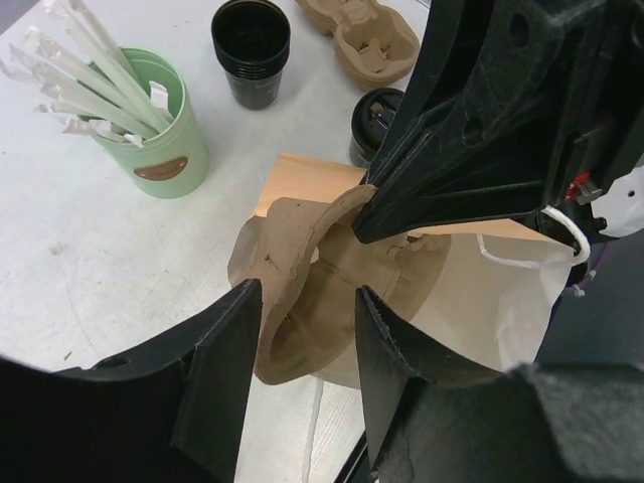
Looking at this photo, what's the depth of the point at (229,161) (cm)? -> 53.7 cm
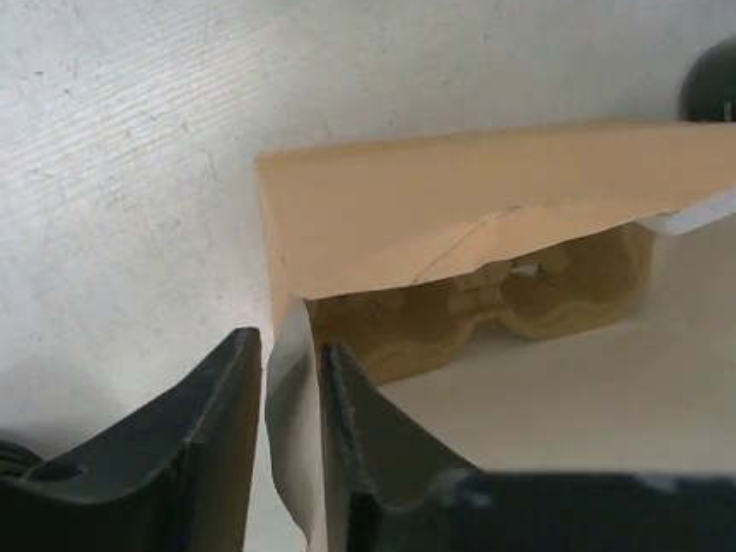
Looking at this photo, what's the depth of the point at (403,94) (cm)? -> 38.0 cm
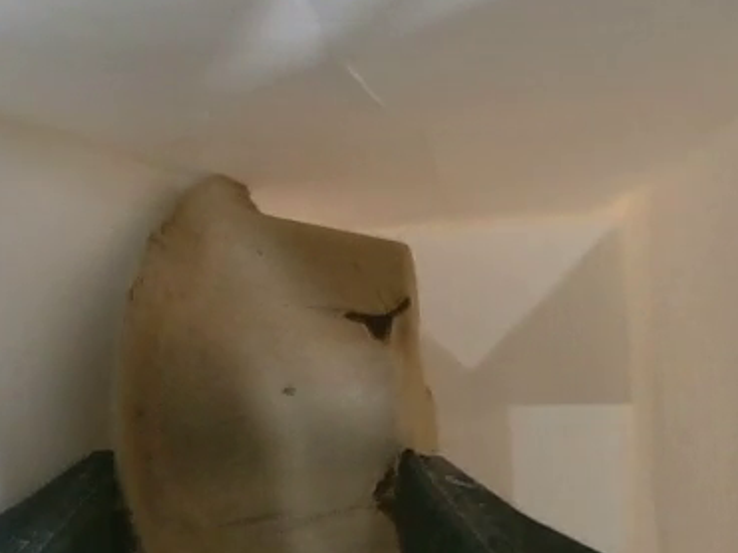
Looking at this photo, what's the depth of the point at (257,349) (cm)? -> 13.3 cm
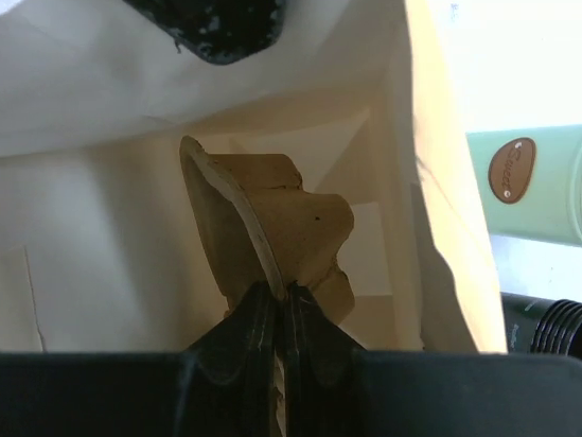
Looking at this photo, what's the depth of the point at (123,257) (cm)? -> 24.0 cm
